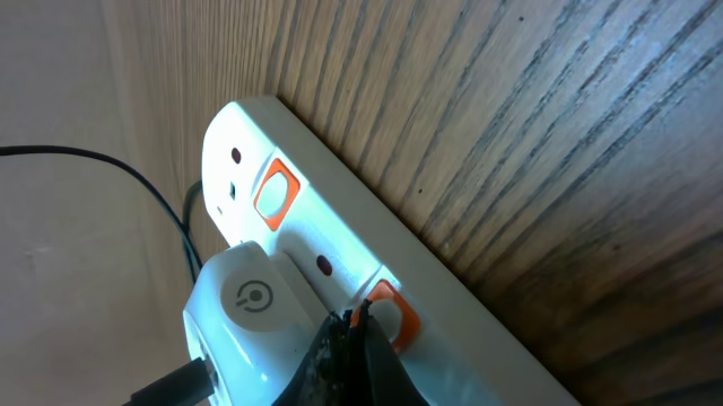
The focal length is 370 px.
* **depth order the surface at (185,141) vs the surface at (69,235) - farther:** the surface at (69,235)
* **depth order the surface at (321,274) vs the surface at (494,109) - farther:** the surface at (321,274)
* **depth order the surface at (608,56) vs the surface at (259,211) - farther:** the surface at (259,211)
